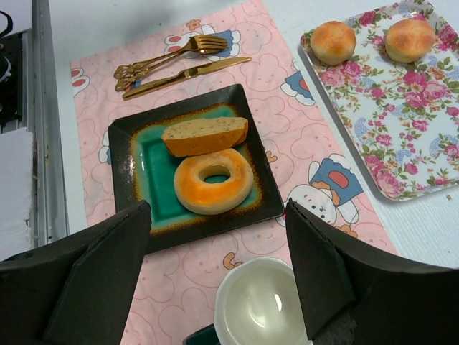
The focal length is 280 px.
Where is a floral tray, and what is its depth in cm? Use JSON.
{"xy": [397, 109], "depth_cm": 38.7}
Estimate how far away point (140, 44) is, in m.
0.50
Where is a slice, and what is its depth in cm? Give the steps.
Position in the image: (196, 136)
Edges: (163, 141), (246, 130)
Size in the image = √((246 - 163)² + (141 - 130)²) = 84 px
Physical size ≈ 10.2 cm
Depth = focal length × physical size / size in the image = 280 × 10.2 / 84 = 34.0 cm
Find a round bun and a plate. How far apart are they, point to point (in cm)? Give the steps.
Round bun: pixel (332, 43), depth ≈ 40.0 cm
Plate: pixel (144, 167), depth ≈ 39.5 cm
Offset across the image ≈ 32.1 cm
Depth offset = 40.0 - 39.5 = 0.5 cm
Distance = √(offset across the image² + depth offset²) = √(32.1² + 0.5²) = 32.1 cm
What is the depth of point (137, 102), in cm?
45.1
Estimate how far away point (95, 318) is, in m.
0.09
